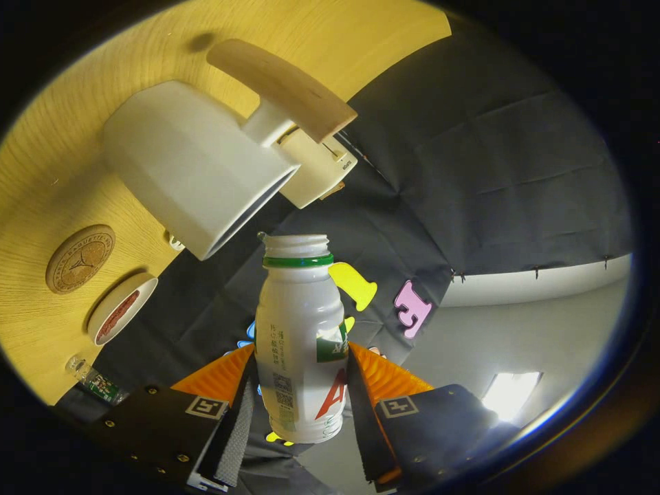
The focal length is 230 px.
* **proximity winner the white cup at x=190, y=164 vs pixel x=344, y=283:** the white cup at x=190, y=164
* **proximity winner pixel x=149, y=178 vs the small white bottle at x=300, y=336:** pixel x=149, y=178
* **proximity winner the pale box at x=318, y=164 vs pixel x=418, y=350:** the pale box at x=318, y=164
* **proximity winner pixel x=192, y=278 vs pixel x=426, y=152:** pixel x=192, y=278
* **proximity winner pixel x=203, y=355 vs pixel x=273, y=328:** pixel x=273, y=328
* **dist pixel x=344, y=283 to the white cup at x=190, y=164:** 75.5 cm
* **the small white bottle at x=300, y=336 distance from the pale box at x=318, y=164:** 39.8 cm
